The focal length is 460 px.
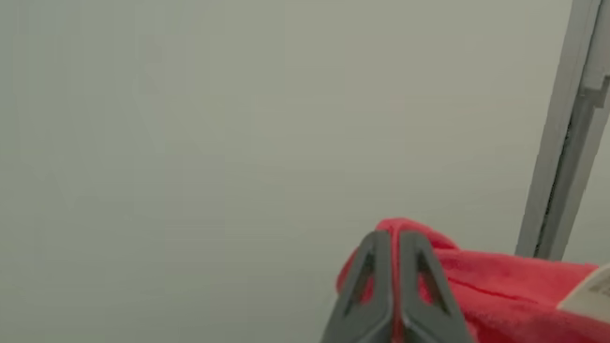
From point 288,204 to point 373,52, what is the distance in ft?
0.581

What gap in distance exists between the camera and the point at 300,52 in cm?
42.2

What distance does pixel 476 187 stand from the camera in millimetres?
489

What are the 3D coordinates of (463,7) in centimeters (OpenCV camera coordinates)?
(14.0, -14.7, 40.0)

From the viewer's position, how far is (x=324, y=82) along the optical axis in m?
0.432

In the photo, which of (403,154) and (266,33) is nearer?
(266,33)

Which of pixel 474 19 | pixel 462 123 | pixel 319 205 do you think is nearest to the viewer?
pixel 474 19

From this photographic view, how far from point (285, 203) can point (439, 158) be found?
0.168 m

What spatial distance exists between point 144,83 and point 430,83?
0.832ft

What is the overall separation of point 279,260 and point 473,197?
0.231m

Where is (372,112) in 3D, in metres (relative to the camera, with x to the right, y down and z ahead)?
(0.065, -0.056, 0.444)

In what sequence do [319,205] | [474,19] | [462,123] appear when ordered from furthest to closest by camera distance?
[319,205]
[462,123]
[474,19]

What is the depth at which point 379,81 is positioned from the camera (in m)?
0.430

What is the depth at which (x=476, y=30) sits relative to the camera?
410 millimetres

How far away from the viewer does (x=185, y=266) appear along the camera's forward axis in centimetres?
53.1

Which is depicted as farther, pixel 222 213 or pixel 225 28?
pixel 222 213

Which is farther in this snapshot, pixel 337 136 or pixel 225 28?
pixel 337 136

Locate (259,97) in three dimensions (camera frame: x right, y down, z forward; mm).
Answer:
(-39, -66, 440)

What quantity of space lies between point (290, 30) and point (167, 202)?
8.24 inches

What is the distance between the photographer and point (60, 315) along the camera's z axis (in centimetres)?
55.9

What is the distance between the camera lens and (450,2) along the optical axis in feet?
1.308

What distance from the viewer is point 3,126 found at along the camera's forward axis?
0.462m

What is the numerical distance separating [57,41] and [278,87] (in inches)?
7.00
